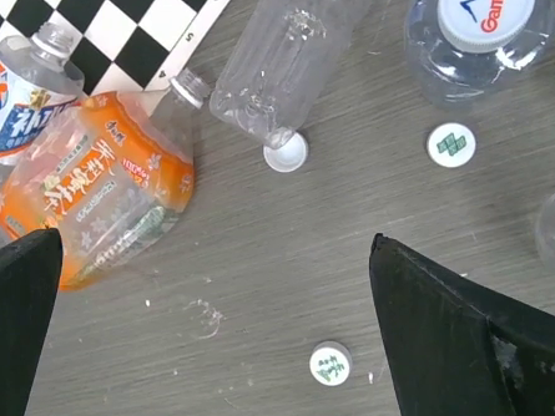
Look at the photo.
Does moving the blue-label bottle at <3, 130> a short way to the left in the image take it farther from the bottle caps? Yes.
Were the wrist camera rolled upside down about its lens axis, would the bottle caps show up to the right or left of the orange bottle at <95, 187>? Left.
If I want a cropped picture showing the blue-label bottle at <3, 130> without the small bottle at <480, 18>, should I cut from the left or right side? Right.
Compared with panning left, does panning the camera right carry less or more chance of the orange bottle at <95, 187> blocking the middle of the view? Less.
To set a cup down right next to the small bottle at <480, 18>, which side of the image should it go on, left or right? Right.
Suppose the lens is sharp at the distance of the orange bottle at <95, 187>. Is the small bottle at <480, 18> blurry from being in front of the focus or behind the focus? In front of the focus.
